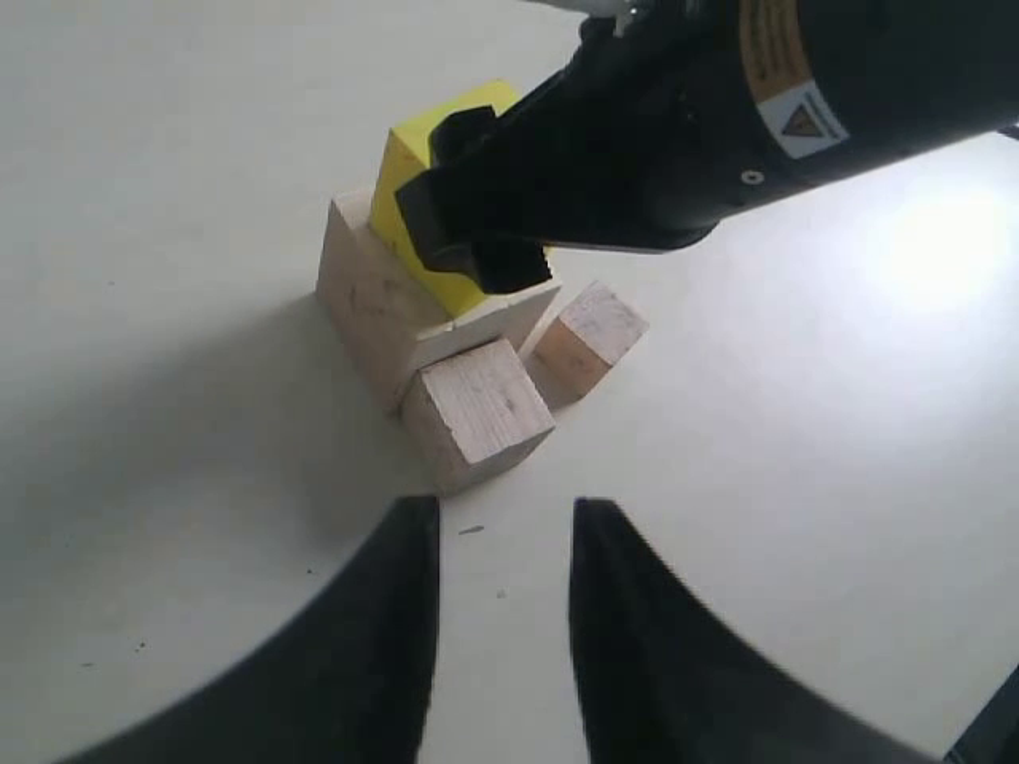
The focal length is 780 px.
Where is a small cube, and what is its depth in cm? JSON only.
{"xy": [475, 414], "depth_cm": 35.6}
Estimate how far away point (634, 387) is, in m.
0.449
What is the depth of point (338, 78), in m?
0.492
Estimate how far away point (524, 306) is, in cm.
36.5
